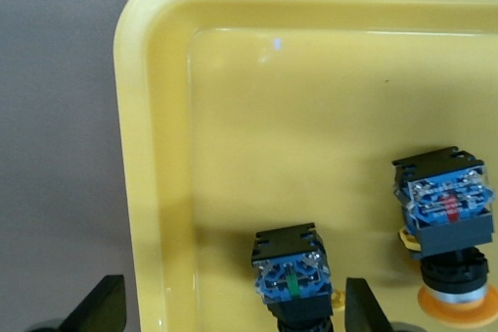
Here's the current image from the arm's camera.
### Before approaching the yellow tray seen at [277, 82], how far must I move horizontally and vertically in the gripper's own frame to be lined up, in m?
0.018 m to the right; 0.089 m up

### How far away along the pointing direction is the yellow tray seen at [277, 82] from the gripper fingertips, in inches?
1.1 in

